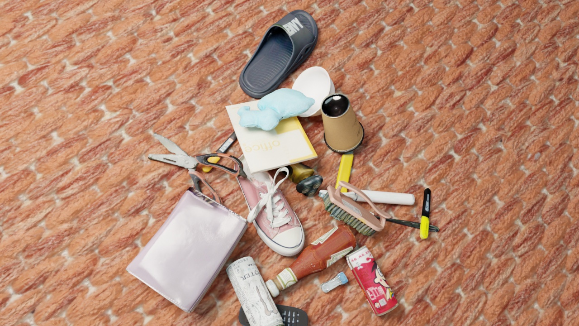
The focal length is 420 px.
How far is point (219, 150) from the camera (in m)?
0.902
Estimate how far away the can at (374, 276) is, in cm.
85.3
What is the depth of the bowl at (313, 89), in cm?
94.9
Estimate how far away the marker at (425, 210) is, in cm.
93.0
